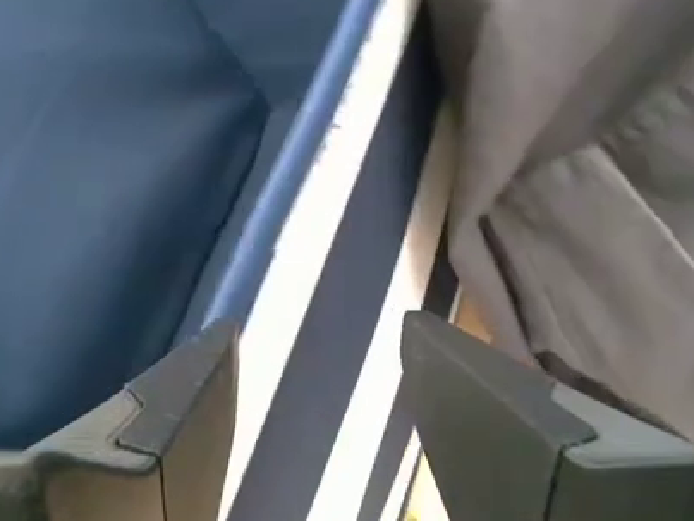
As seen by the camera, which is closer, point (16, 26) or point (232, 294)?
point (232, 294)

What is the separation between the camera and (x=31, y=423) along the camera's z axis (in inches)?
12.62

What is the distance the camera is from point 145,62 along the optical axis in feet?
1.274

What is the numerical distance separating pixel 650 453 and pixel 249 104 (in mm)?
433

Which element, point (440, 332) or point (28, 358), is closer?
point (440, 332)

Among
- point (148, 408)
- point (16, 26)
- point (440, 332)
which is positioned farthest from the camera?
point (16, 26)

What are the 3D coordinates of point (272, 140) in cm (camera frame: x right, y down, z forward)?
(-6.3, -10.0, 45.8)

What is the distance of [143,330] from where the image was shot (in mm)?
386

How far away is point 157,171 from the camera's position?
1.297 feet

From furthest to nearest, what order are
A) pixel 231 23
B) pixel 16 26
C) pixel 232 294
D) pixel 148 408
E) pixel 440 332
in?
pixel 231 23, pixel 16 26, pixel 232 294, pixel 440 332, pixel 148 408

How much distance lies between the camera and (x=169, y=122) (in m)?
0.404

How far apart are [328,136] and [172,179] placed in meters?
0.288

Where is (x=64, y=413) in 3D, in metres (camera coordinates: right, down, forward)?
(-0.181, 0.098, 0.337)

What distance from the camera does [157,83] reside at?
0.397 m

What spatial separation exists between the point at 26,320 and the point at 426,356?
12.24 inches

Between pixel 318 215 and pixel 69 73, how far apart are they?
287mm

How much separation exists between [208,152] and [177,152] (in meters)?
0.027

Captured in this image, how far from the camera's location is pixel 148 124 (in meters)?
0.393

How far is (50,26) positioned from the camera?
334 millimetres

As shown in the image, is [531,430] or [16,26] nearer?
[531,430]

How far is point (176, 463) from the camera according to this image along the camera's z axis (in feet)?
0.199

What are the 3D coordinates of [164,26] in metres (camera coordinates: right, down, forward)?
(-0.136, -0.174, 0.395)
